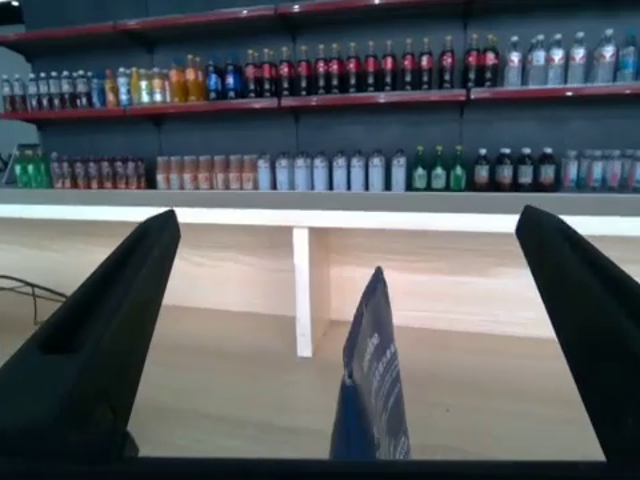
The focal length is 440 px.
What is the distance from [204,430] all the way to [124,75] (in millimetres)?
2044

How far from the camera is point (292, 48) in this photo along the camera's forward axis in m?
1.872

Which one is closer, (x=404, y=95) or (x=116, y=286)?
(x=116, y=286)

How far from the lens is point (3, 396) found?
0.065 m

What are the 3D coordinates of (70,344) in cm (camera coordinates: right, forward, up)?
(-4.5, 7.9, -1.9)

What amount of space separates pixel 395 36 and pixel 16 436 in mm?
1925

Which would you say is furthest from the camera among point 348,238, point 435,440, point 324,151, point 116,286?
point 324,151

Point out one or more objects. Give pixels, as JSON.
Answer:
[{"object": "tube", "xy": [371, 380]}]

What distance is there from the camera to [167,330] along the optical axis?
586 millimetres

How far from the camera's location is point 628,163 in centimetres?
146.8

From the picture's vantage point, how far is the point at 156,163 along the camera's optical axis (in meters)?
2.100

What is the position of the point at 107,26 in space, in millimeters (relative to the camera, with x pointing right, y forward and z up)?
(-936, 1912, 944)

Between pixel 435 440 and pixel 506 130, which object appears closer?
pixel 435 440

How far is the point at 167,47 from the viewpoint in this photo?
2018 millimetres

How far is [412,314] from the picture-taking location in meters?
0.554

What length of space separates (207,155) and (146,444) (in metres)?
1.817

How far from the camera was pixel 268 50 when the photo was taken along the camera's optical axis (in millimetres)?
1889

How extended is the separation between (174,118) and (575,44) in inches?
66.38
